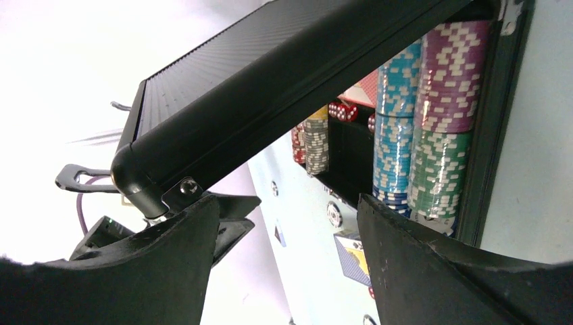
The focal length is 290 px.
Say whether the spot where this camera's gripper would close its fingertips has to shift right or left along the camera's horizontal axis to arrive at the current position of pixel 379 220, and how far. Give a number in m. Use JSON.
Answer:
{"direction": "right", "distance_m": 0.035}

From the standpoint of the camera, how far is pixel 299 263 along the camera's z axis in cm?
69.3

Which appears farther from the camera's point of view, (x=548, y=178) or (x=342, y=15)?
(x=548, y=178)

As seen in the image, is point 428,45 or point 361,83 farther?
point 361,83

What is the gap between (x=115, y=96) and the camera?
0.69 meters

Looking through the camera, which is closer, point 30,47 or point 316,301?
point 30,47

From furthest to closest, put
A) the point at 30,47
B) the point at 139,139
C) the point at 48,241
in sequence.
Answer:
1. the point at 48,241
2. the point at 30,47
3. the point at 139,139

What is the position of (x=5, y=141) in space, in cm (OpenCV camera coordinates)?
(-69.4, -5.6, 70.5)

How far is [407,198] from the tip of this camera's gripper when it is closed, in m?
0.14

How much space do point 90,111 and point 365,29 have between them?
802mm

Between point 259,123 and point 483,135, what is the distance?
0.16 metres

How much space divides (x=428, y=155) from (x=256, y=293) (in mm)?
856

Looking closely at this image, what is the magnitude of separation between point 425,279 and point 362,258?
1.062 ft

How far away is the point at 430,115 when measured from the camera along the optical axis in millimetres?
203

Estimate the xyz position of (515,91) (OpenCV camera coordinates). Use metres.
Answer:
(0.147, -0.047, 0.186)

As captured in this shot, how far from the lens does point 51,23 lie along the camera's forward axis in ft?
1.52

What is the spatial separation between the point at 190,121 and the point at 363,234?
9.2cm

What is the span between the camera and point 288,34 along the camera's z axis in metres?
0.14

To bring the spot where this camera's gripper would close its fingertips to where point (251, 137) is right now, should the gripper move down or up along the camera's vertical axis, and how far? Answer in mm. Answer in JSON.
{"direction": "up", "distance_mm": 29}

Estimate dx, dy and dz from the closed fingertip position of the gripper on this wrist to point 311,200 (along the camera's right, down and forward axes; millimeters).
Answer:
(43, 50, 391)

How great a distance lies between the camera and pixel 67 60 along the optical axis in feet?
1.79

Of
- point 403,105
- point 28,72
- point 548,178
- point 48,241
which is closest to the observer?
point 548,178

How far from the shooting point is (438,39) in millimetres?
185

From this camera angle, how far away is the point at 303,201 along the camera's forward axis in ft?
1.91

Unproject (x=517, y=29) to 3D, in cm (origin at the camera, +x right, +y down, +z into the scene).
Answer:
(13.4, -7.9, 16.9)

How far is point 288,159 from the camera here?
1.980 feet

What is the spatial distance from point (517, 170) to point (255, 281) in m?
0.87
